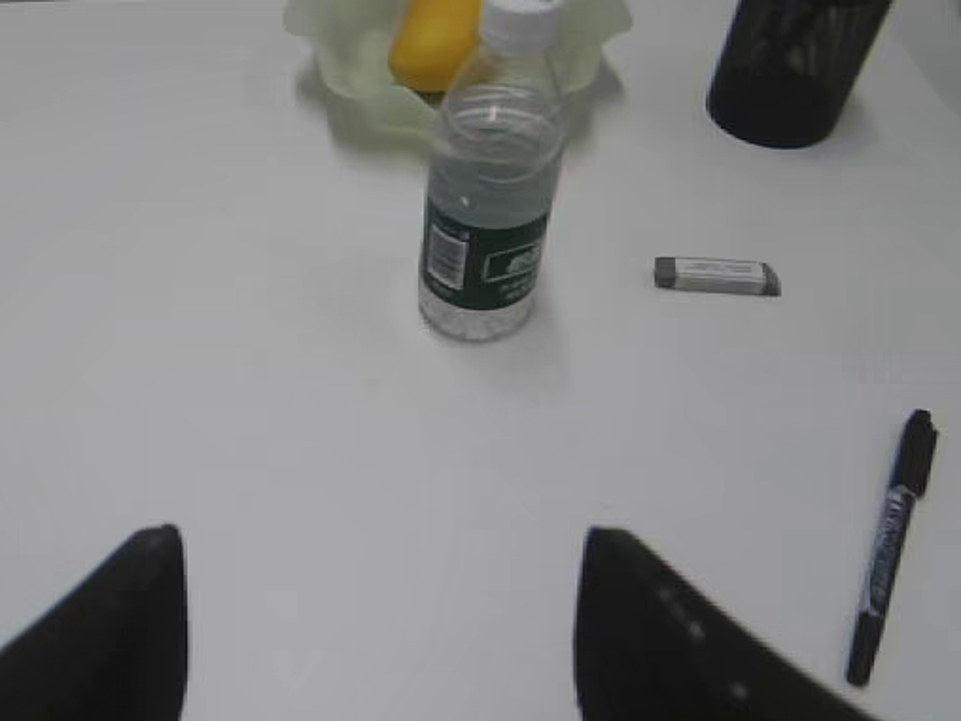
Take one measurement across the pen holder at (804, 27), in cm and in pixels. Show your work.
Actual span ≈ 7.5 cm
Edge pixels: (738, 5), (861, 64)
Span in pixels = √((861 − 738)² + (64 − 5)²) = 136 px
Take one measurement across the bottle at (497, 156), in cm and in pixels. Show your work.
Actual span ≈ 5.3 cm
Edge pixels: (433, 144), (557, 168)
Span in pixels = √((557 − 433)² + (168 − 144)²) = 126 px
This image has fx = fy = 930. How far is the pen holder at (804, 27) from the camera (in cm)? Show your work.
Depth = focal length × actual span / span in pixels = 930 × 7.5 / 136 = 51.3 cm
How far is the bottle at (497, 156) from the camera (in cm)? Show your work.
Depth = focal length × actual span / span in pixels = 930 × 5.3 / 126 = 39.1 cm
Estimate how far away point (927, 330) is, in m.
0.465
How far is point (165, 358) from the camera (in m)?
0.458
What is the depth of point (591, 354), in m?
0.456
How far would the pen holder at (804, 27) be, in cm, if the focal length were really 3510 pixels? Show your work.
Depth = focal length × actual span / span in pixels = 3510 × 7.5 / 136 = 193.6 cm
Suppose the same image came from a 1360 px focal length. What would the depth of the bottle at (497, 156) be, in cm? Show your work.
Depth = focal length × actual span / span in pixels = 1360 × 5.3 / 126 = 57.2 cm
